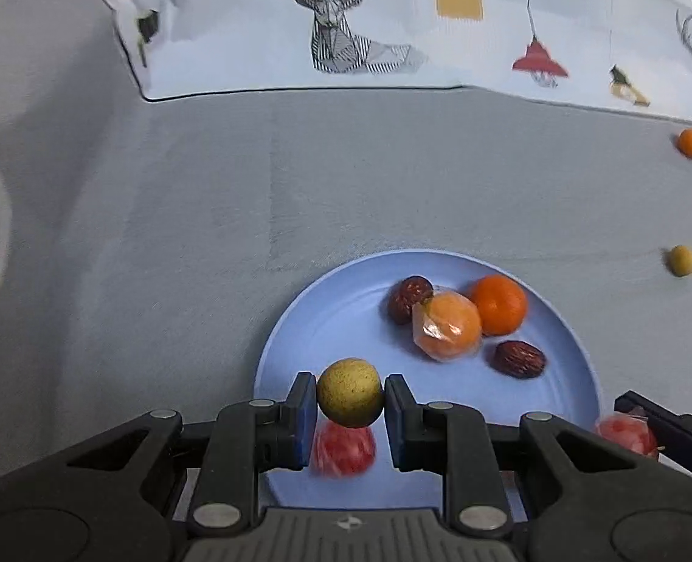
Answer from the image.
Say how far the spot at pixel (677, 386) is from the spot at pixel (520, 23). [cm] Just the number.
44.6
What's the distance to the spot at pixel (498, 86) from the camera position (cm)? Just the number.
44.3
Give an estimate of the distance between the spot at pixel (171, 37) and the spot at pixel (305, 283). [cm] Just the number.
32.5
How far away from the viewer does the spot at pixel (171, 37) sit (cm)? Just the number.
40.4
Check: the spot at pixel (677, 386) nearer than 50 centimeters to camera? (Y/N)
Y
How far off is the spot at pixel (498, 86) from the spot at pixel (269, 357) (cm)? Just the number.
38.8
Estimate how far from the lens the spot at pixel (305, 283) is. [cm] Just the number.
28.7
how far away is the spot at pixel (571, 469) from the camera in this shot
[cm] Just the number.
6.7
